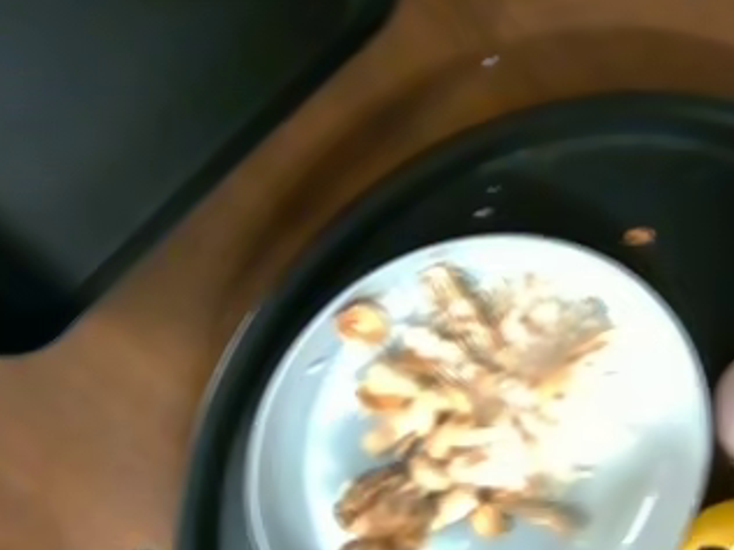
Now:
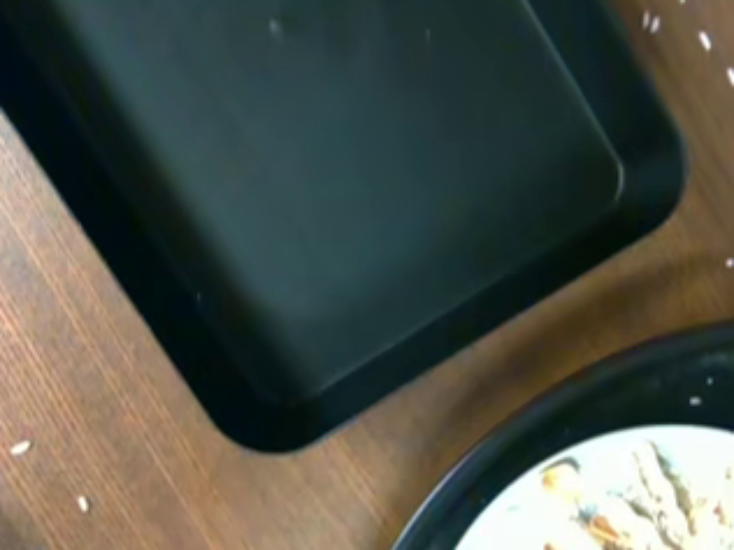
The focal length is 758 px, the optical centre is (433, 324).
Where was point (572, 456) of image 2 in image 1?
[363, 292]
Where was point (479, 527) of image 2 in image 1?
[282, 389]
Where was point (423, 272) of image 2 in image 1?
[161, 131]
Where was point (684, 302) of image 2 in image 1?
[450, 113]
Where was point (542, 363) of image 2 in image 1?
[315, 205]
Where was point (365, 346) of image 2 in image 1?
[118, 225]
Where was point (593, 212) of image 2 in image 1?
[331, 31]
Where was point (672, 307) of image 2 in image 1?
[439, 120]
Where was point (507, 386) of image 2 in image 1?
[284, 237]
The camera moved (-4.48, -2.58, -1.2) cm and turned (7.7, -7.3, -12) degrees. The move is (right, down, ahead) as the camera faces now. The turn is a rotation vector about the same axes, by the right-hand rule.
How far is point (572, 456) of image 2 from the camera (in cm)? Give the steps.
Match in image 1: (363, 292)
Lens distortion: small
Without the rotation = (363, 292) rotated by (-7.7, 7.3, 12) degrees = (457, 390)
Parallax in x = 457 - 572 = -115 px
Pixels from centre = 457 - 433 = 24 px
Depth = (focal length * move right - pixels from centre * move ahead) / parallax = (758 * (-4.48) - 24 * (-1.2)) / (-115) = (-3395.84 - (-28.8)) / (-115) = -3367.04 / (-115) = 29.3 cm
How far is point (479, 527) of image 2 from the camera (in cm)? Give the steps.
Match in image 1: (282, 389)
Lens distortion: small
Without the rotation = (282, 389) rotated by (-7.7, 7.3, 12) degrees = (357, 468)
Parallax in x = 357 - 479 = -122 px
Pixels from centre = 357 - 433 = -76 px
Depth = (focal length * move right - pixels from centre * move ahead) / parallax = (758 * (-4.48) - (-76) * (-1.2)) / (-122) = (-3395.84 - 91.2) / (-122) = -3487.04 / (-122) = 28.6 cm
